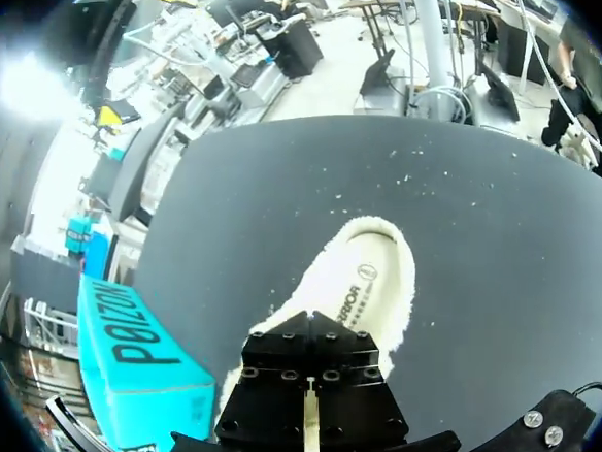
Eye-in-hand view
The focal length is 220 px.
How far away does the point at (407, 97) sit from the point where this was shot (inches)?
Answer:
32.2
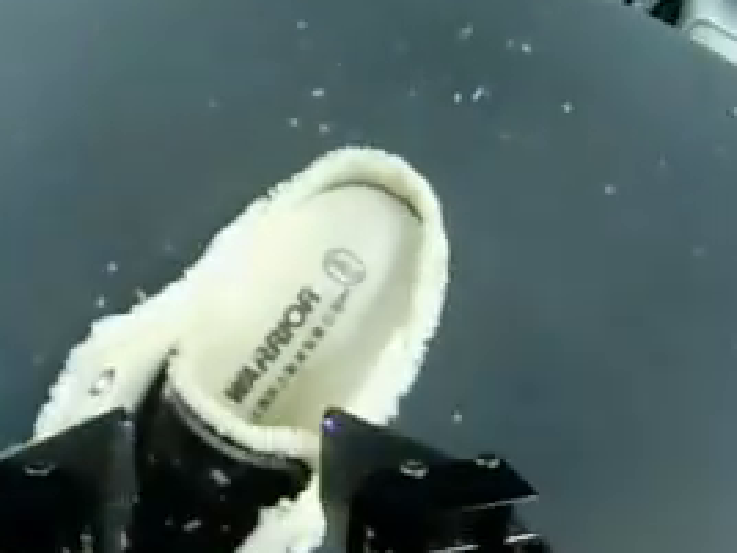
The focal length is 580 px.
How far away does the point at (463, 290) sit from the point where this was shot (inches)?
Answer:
9.4
